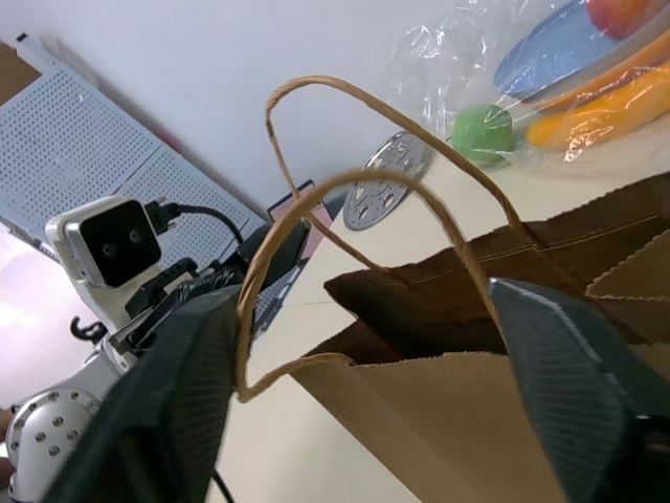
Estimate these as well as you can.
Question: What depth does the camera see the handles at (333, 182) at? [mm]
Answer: 171 millimeters

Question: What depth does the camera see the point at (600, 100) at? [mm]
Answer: 367 millimeters

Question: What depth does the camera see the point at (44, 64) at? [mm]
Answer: 1024 millimeters

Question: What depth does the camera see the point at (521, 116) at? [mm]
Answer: 457 millimeters

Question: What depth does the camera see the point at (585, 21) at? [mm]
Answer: 415 millimeters

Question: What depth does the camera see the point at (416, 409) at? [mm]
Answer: 159 millimeters

